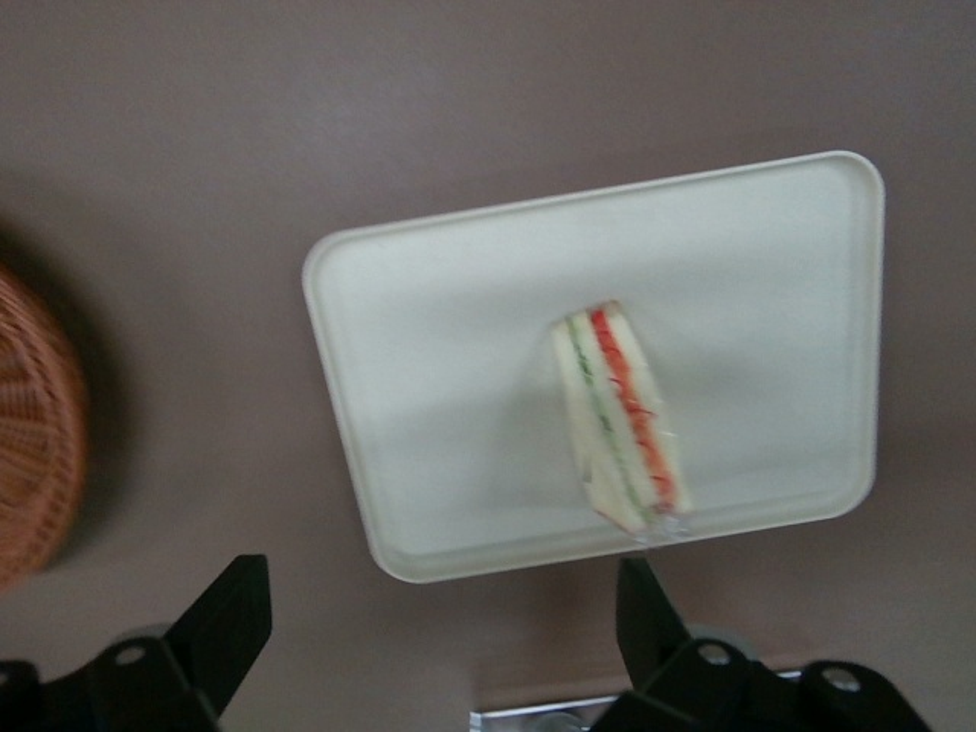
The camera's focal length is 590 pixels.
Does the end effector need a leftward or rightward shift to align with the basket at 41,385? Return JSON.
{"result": "left"}

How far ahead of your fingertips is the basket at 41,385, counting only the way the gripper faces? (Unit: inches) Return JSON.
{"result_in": 7.5}

